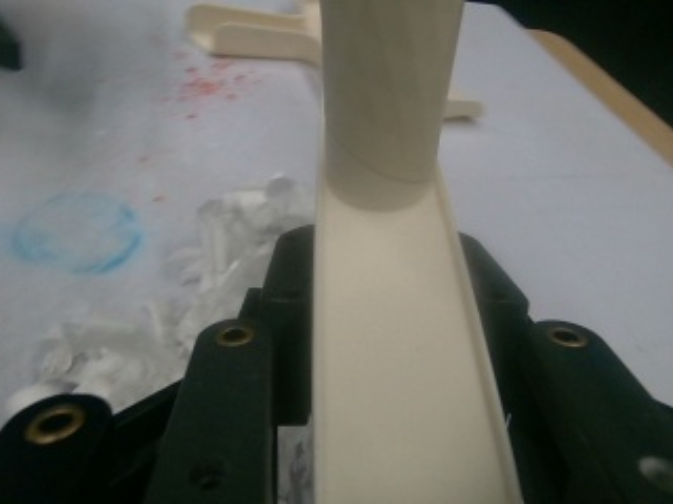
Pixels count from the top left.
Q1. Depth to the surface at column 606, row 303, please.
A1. 8.9 in

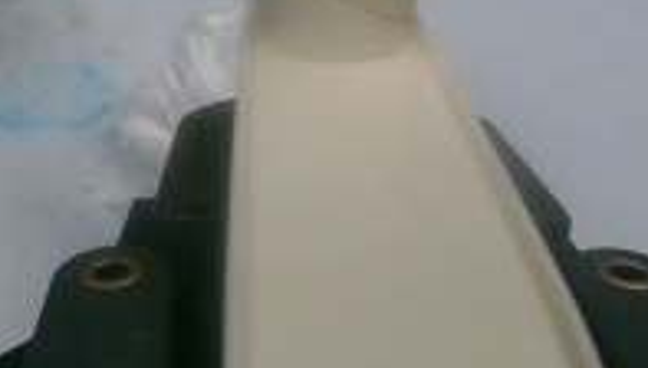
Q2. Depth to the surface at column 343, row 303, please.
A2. 2.8 in

